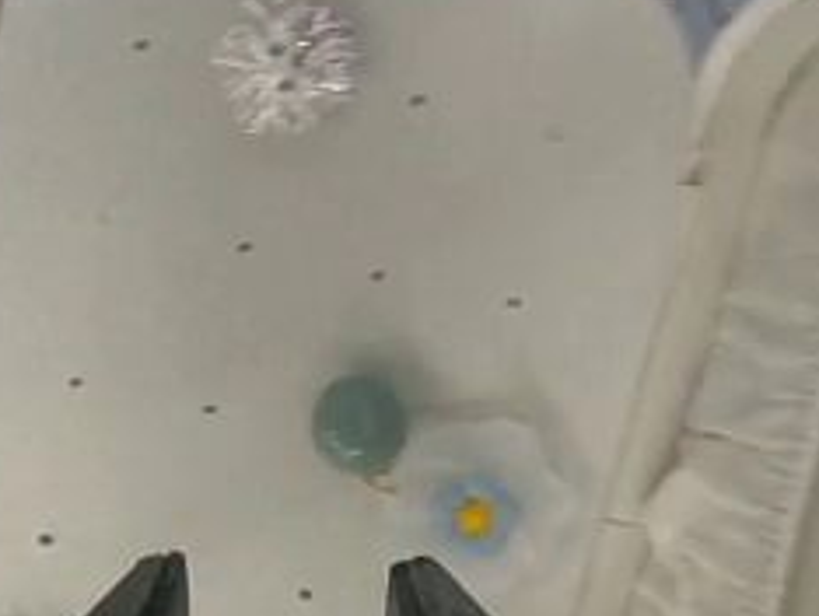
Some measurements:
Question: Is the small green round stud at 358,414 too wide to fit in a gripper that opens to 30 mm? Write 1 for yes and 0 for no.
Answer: 0

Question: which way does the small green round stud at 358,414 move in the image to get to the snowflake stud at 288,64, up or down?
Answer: up

